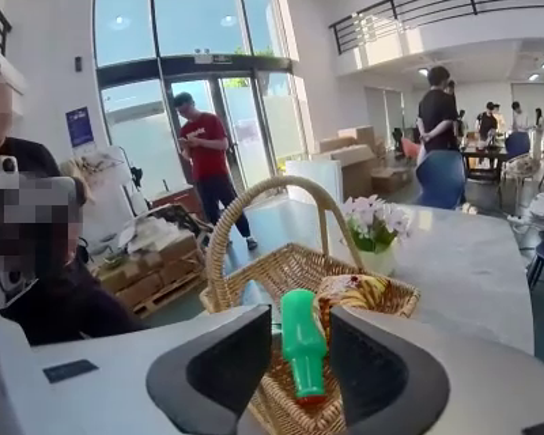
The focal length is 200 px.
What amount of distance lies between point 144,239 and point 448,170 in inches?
101.94

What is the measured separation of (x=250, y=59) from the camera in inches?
123.52

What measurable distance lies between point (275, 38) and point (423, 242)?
15.253ft

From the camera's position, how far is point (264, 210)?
3.462 m

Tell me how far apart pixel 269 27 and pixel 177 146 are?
9.951 ft

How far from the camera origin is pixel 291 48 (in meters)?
3.347

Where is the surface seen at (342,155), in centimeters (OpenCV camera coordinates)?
(91.8, -82.5, 254.4)

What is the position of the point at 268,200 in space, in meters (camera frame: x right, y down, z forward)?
(-0.069, -0.318, 3.875)

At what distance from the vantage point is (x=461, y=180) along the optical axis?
1148 mm

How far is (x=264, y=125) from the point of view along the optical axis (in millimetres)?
3589

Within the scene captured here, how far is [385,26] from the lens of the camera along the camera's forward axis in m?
2.742

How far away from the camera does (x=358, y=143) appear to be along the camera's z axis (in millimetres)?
3226

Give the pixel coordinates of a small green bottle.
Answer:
(299, 354)

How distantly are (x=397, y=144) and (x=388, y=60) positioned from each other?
332.2cm

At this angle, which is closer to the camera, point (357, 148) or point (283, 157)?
point (357, 148)

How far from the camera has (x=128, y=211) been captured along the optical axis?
2.554m

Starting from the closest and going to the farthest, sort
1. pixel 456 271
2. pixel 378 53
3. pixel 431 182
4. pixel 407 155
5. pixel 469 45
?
pixel 456 271
pixel 431 182
pixel 469 45
pixel 378 53
pixel 407 155

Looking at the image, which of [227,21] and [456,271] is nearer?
[456,271]
